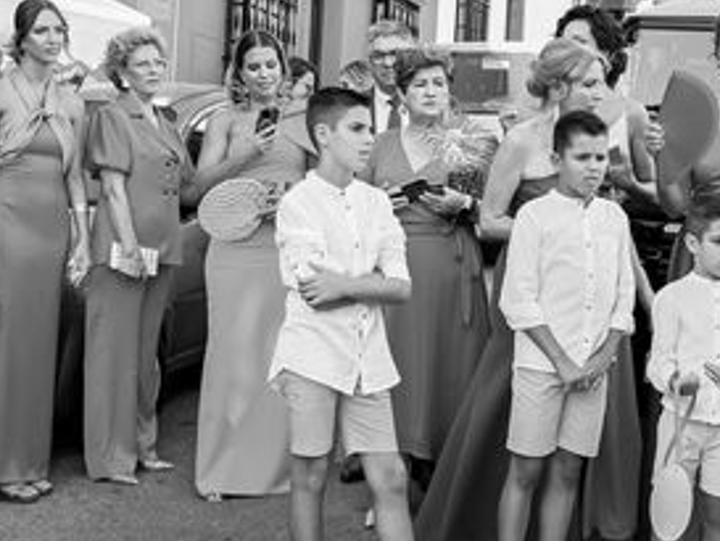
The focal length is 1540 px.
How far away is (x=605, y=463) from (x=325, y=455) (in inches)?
61.3

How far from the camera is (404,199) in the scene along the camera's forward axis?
6.33 m

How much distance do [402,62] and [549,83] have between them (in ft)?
3.09

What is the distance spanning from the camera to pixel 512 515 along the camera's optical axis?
5249 millimetres

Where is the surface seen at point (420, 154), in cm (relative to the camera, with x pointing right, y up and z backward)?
(25, 48, -643)

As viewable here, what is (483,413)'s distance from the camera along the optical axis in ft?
19.1

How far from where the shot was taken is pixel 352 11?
22.1 m

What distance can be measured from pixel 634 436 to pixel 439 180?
132cm

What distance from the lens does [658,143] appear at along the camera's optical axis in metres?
6.27

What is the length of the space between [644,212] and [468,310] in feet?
2.71

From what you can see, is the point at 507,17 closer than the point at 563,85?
No

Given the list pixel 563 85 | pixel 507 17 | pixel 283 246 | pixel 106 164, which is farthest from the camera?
pixel 507 17

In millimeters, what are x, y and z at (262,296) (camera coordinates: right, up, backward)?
(-449, -123, -7148)

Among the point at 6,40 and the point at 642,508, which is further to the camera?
the point at 6,40

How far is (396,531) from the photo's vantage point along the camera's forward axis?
15.8 feet

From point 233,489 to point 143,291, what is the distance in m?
1.08

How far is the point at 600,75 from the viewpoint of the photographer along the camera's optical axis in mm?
5967

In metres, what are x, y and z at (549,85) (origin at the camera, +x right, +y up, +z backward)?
(0.72, 0.69, -5.84)

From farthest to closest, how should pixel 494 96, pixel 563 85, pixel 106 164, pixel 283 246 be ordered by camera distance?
pixel 494 96 > pixel 106 164 > pixel 563 85 > pixel 283 246

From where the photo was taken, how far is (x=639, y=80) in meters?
9.17

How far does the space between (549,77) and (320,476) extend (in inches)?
73.7

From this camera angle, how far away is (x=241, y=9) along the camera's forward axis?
18072 mm

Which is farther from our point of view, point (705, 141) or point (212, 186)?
point (212, 186)
